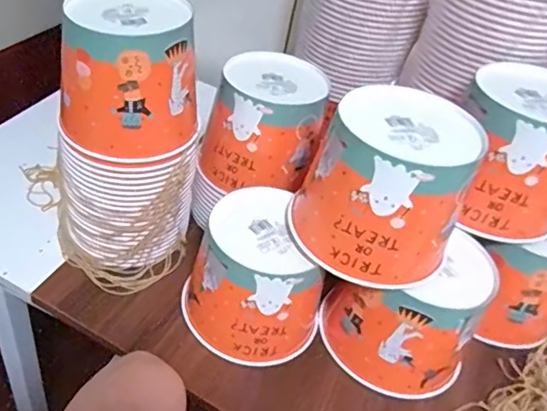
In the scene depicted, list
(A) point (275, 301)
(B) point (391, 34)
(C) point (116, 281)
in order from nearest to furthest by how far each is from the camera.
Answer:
(A) point (275, 301)
(C) point (116, 281)
(B) point (391, 34)

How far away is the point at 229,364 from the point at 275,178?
0.741 ft

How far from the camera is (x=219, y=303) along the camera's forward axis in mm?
556

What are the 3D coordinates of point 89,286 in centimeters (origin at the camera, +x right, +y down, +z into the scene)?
(-22.6, 10.0, 62.4)

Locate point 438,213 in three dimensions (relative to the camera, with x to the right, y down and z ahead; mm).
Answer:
(141, 7, 493)

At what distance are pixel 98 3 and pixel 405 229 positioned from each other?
1.245 ft

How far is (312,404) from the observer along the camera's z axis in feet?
1.879

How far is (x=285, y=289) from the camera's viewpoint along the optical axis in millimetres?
533

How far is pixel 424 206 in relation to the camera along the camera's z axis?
48.3 centimetres

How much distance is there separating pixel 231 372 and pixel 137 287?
158 millimetres

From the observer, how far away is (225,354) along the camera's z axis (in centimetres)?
59.0

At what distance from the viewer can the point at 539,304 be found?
0.654 meters

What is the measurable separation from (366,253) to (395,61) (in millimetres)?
355

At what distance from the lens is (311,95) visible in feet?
2.122

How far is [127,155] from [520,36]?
0.464m

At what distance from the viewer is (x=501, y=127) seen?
1.863ft

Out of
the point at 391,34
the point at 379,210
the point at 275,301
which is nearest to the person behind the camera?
the point at 379,210

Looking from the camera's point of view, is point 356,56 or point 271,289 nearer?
point 271,289

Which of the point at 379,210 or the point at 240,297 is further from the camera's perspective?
the point at 240,297

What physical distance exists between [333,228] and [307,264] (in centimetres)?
5.2

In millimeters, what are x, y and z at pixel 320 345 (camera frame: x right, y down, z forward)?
(52, 162, 629)

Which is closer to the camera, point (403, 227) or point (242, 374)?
point (403, 227)

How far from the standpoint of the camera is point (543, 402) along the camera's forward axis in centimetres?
61.4
